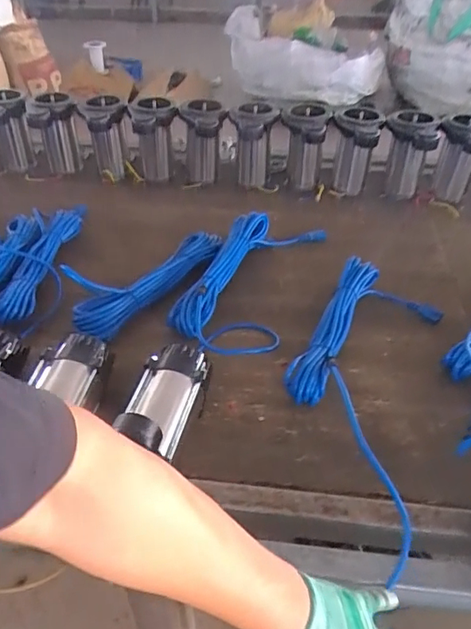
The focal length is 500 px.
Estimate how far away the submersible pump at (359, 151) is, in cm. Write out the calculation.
Edges: (358, 106), (355, 196)
True size: about 22.3 cm
Apparent size = sqrt((358 - 355)^2 + (196 - 106)^2) = 90 px
Distance from the camera = focal length * true size / apparent size = 500 * 22.3 / 90 = 123.9 cm
